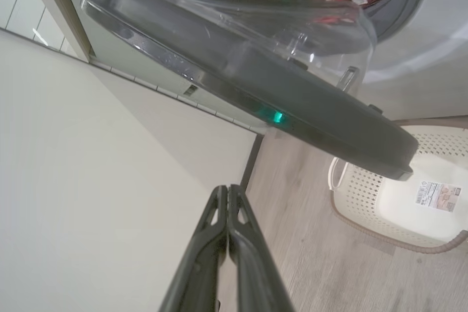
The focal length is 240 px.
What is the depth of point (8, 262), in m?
1.020
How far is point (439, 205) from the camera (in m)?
0.533
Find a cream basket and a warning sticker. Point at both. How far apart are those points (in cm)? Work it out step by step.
Cream basket: pixel (433, 213), depth ≈ 54.0 cm
Warning sticker: pixel (437, 195), depth ≈ 54.3 cm
Difference in the image plane ≈ 4.5 cm
Depth difference = 54.3 - 54.0 = 0.3 cm
Straight-line distance = sqrt(difference in the image plane^2 + depth difference^2) = sqrt(4.5^2 + 0.3^2) = 4.5 cm
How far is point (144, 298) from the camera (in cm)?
125.4
